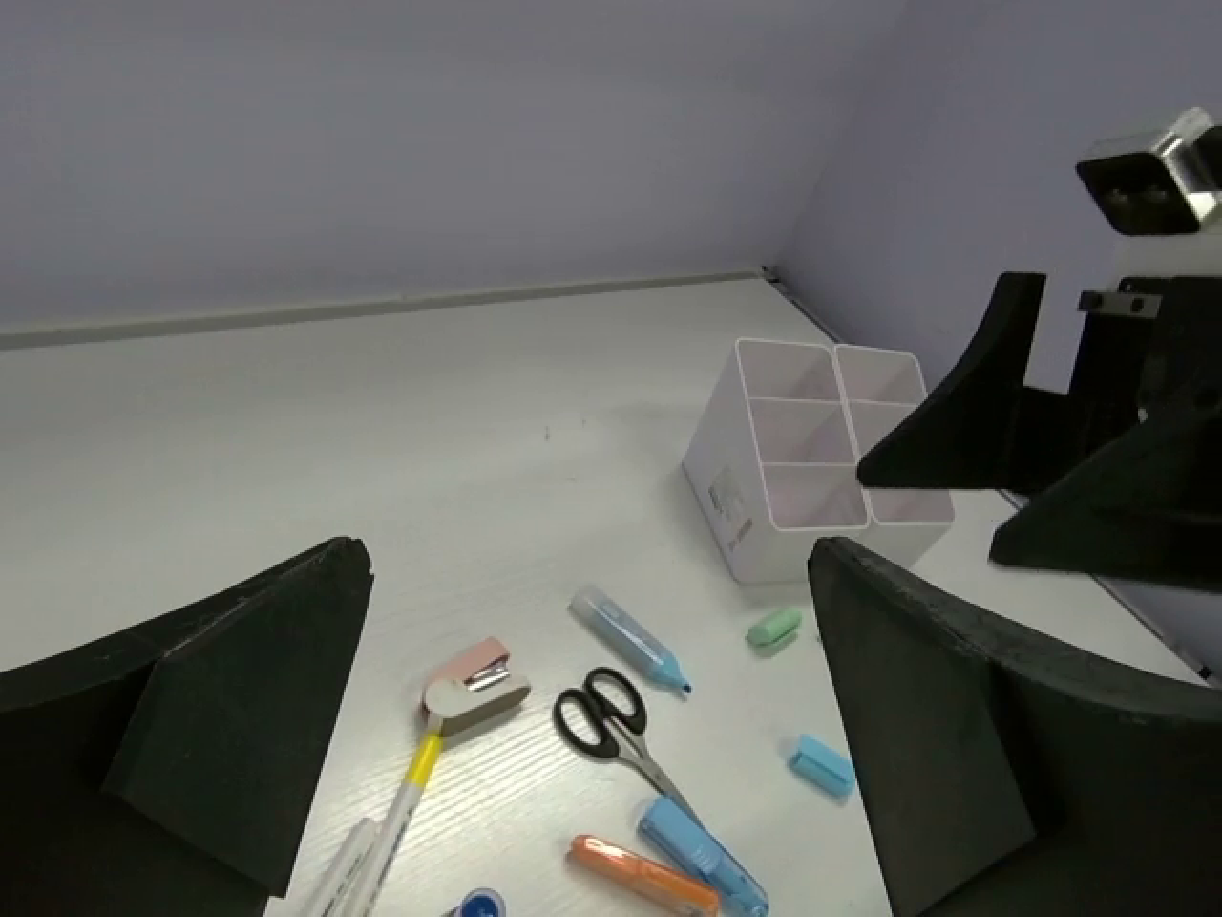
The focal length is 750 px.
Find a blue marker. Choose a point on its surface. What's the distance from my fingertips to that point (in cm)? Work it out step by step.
Where the fingertips would meet: at (587, 551), depth: about 14.9 cm
Blue marker: at (592, 606), depth: about 52.7 cm
Ahead = object depth - fingertip depth = 52.7 - 14.9 = 37.8 cm
Right of the fingertips: about -1.1 cm
Down from the fingertips: about 8.0 cm
Total distance = sqrt(ahead^2 + right^2 + down^2) = sqrt(37.8^2 + (-1.1)^2 + 8.0^2) = 38.7 cm
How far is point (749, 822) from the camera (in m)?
0.458
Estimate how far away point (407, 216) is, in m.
0.697
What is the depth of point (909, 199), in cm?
88.7
